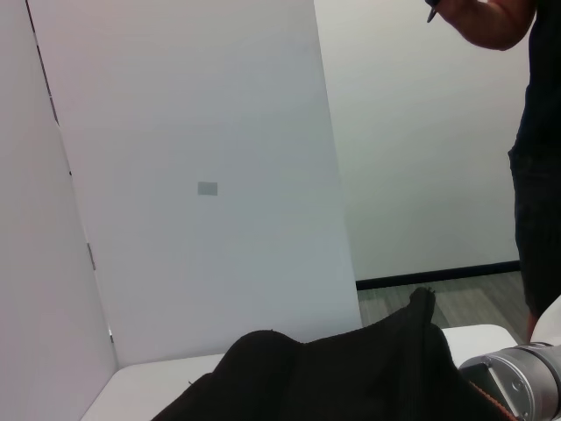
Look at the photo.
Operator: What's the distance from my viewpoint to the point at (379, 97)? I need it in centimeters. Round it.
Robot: About 257 centimeters
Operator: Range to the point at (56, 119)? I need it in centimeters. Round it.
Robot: About 80 centimeters
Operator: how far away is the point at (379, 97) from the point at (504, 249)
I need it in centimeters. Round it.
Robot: About 106 centimeters
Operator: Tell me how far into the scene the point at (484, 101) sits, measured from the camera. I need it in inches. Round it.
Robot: About 102 inches
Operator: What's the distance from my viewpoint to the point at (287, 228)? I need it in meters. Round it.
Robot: About 0.84 meters
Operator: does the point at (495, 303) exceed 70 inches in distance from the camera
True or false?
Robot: True
